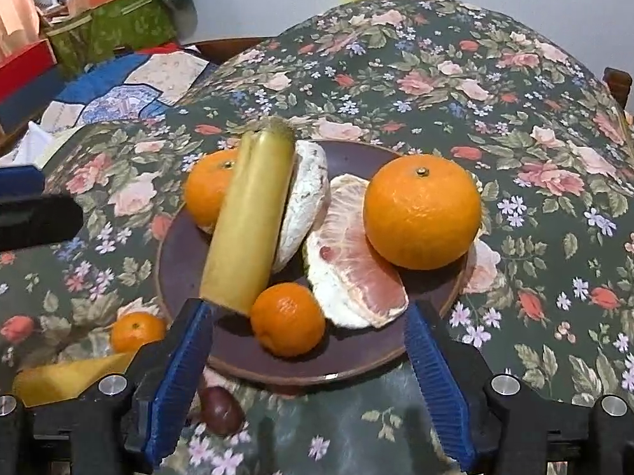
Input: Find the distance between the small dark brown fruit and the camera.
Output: 168 mm
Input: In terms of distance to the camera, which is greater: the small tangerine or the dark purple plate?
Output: the dark purple plate
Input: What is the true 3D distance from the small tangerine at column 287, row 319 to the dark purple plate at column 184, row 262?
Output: 101 mm
